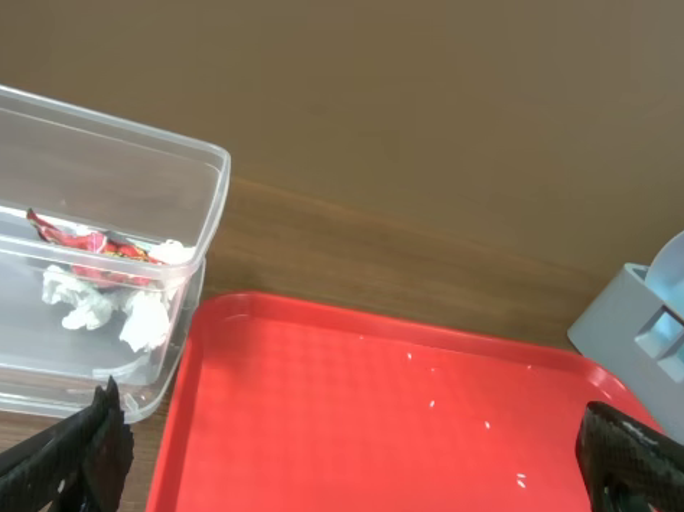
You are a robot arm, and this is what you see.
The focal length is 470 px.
the red tray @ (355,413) depth (from camera): 32.7 cm
